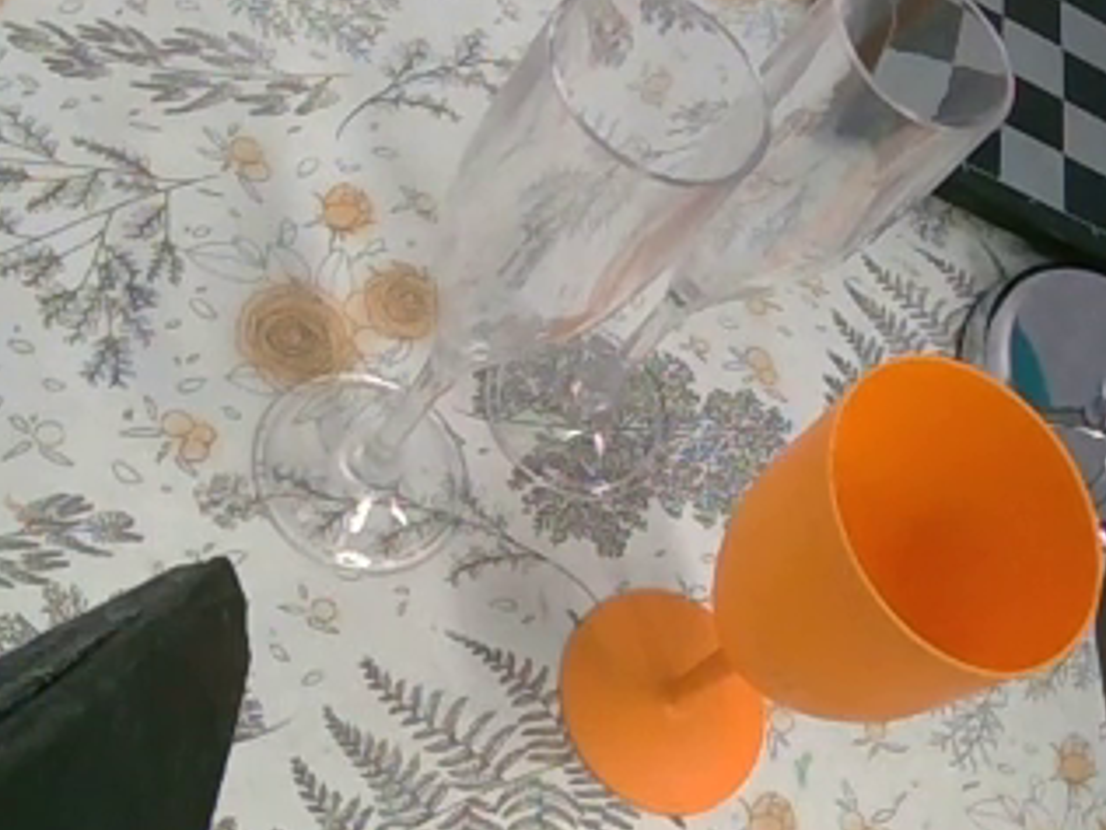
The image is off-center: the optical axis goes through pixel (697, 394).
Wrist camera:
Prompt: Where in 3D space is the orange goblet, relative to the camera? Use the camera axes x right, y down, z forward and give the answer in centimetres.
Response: (6.0, 4.2, 42.1)

